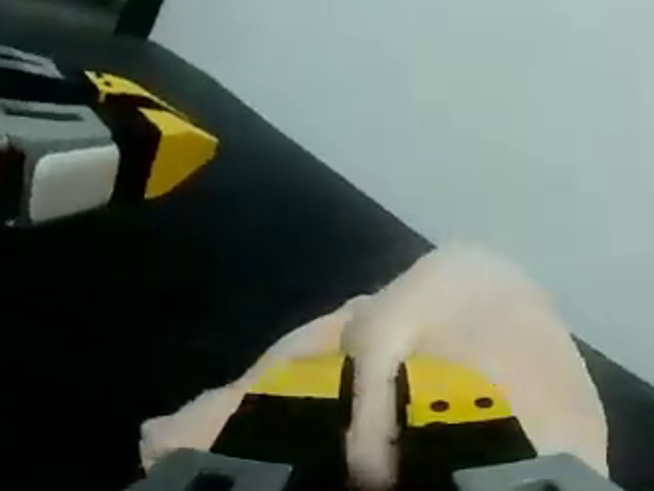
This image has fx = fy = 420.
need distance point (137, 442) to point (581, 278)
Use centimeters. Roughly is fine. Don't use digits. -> Forty-nine centimetres.
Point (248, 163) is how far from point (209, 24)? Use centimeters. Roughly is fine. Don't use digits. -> Thirty-four centimetres.
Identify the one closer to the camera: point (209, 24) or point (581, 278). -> Point (581, 278).
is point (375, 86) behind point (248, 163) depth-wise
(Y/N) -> Y.
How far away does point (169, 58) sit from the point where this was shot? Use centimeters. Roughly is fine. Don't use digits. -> Fifty-nine centimetres.
